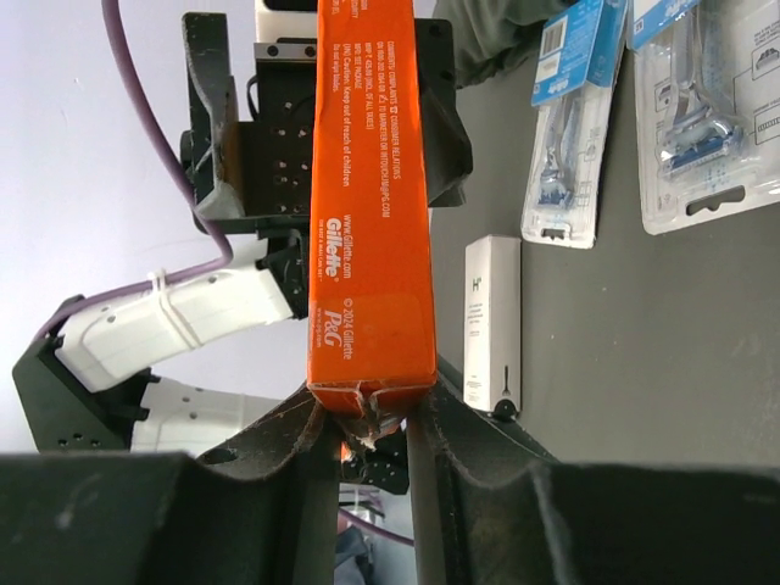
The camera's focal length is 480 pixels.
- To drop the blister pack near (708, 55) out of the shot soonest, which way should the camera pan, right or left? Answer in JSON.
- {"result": "left"}
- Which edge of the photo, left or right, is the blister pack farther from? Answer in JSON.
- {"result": "left"}
